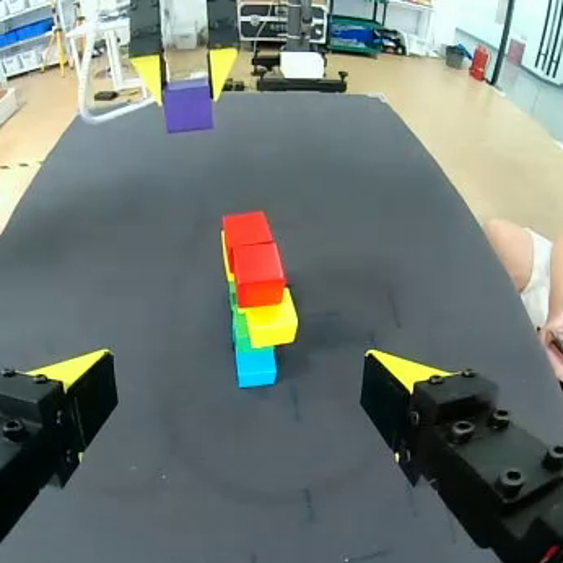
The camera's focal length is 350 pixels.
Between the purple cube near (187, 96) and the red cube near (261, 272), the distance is 12.3 cm.
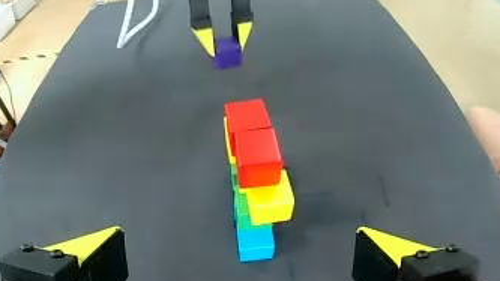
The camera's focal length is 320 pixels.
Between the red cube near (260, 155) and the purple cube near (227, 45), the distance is 20.2 cm.
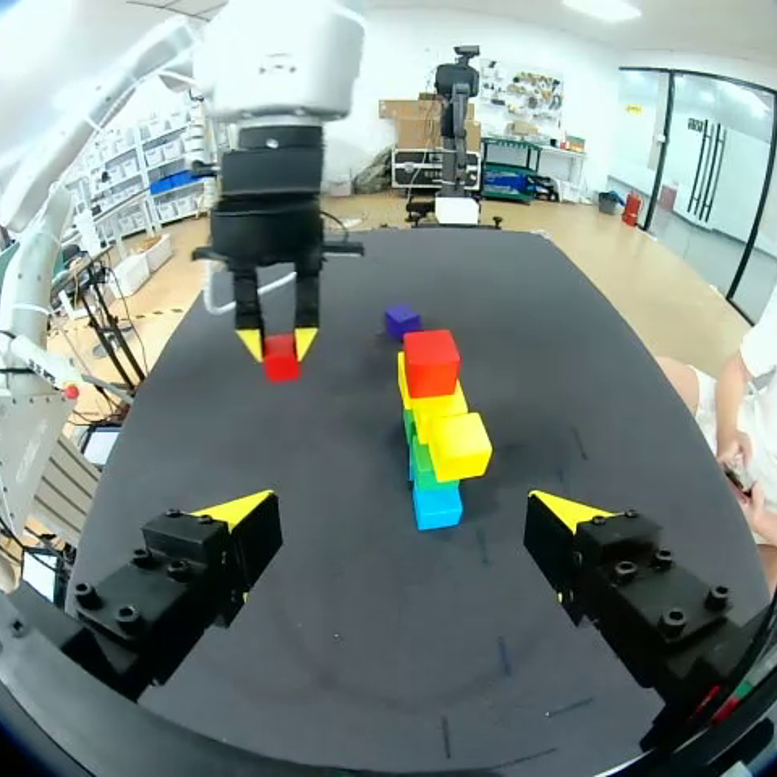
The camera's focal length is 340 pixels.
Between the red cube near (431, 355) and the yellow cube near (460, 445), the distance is 5.6 cm.
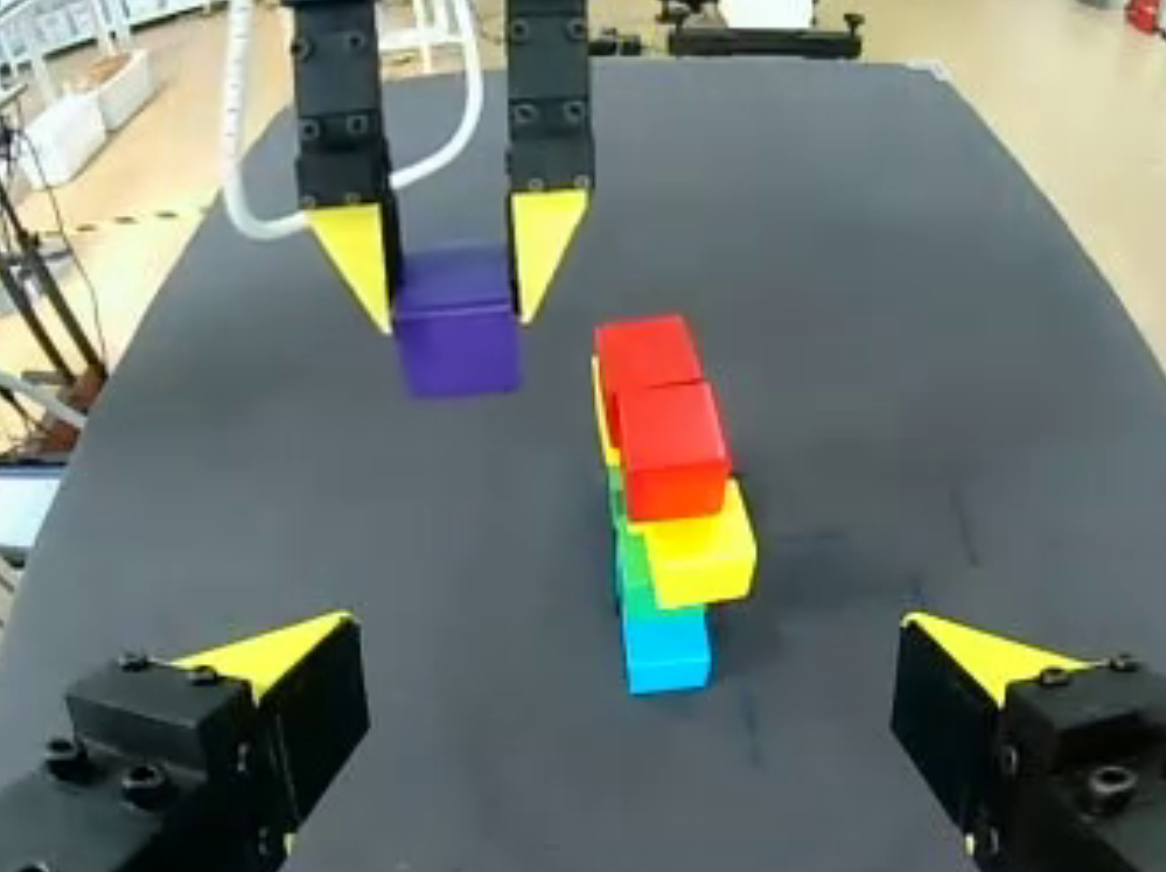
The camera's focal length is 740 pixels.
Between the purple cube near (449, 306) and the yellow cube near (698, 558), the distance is 10.6 cm.
